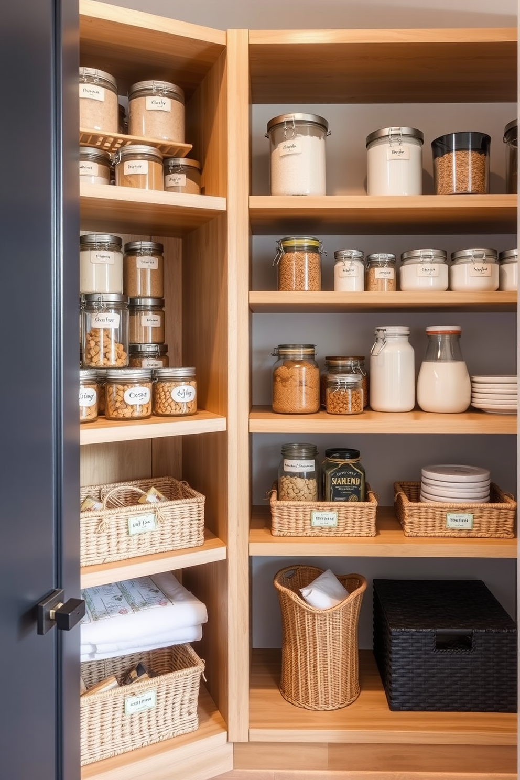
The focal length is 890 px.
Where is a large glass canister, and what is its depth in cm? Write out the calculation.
Position in the image: (443, 373)
Edges: (443, 325), (443, 412)
Size in pixels = 412 - 325 = 87 px
Actual size ≈ 23.3 cm
Distance from the camera = focal length * actual size / size in pixels = 890 * 23.3 / 87 = 238.4 cm
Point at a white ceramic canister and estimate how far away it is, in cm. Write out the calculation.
Position in the image: (392, 370)
Edges: (392, 325), (393, 411)
Size in pixels = sqrt((393 - 392)^2 + (411 - 325)^2) = 86 px
Actual size ≈ 23.2 cm
Distance from the camera = focal length * actual size / size in pixels = 890 * 23.2 / 86 = 240.1 cm
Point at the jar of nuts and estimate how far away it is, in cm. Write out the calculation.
Position in the image: (104, 331)
Edges: (104, 294), (105, 367)
Size in pixels = sqrt((105 - 104)^2 + (367 - 294)^2) = 73 px
Actual size ≈ 18.2 cm
Distance from the camera = focal length * actual size / size in pixels = 890 * 18.2 / 73 = 221.9 cm
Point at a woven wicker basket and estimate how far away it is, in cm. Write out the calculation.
Position in the image: (318, 642)
Edges: (312, 567), (324, 709)
Size in pixels = sqrt((324 - 312)^2 + (709 - 567)^2) = 143 px
Actual size ≈ 37.9 cm
Distance from the camera = focal length * actual size / size in pixels = 890 * 37.9 / 143 = 235.9 cm
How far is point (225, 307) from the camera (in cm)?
227.8
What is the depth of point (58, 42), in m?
1.635
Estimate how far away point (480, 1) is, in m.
2.598
